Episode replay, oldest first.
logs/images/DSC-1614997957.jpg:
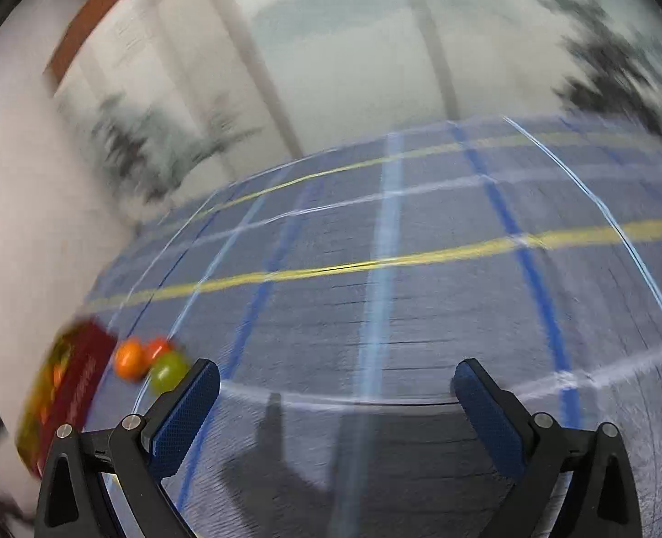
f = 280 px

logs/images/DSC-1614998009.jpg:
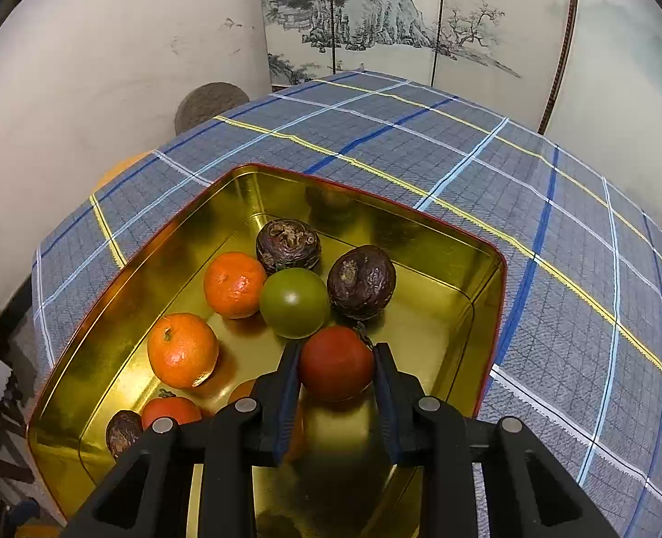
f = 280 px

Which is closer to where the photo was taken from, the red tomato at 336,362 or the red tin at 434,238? the red tomato
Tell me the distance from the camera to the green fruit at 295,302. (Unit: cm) 13.2 cm
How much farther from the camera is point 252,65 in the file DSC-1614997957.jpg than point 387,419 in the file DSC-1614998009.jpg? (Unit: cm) 59.3 cm
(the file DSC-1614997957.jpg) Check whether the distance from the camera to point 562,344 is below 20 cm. yes
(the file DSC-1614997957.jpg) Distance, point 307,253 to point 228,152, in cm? 103.3 cm
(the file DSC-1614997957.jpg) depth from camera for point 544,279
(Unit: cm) 14.0 cm
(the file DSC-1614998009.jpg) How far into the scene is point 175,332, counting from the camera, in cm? 12.1 cm
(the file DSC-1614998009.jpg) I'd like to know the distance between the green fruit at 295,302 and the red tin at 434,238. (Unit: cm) 8.2 cm
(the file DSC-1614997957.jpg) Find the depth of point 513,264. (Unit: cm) 15.9 cm
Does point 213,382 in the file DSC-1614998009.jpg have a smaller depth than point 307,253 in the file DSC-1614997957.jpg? yes
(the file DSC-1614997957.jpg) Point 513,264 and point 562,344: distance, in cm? 6.8 cm
